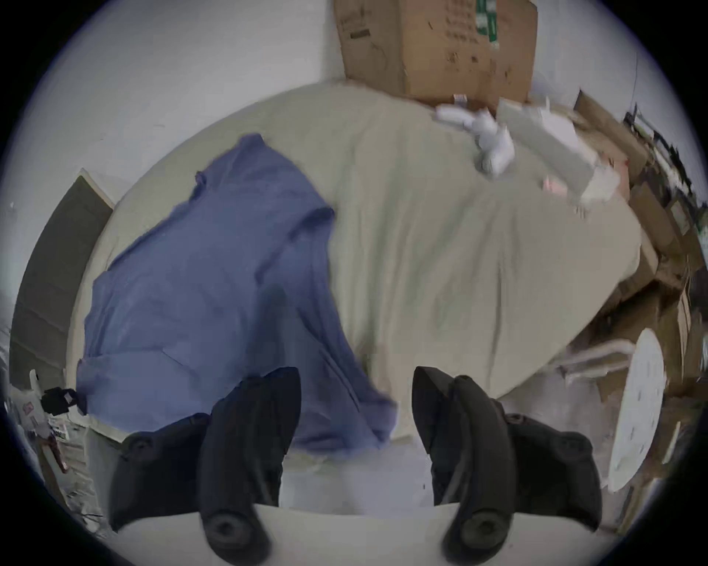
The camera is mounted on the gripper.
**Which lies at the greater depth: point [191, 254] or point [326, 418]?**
point [191, 254]

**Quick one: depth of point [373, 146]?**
27.9 centimeters

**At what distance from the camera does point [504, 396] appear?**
12.6 centimeters

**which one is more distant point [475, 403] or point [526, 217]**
point [526, 217]

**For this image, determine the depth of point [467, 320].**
15.5 centimeters

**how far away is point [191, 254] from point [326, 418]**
26.0 centimeters

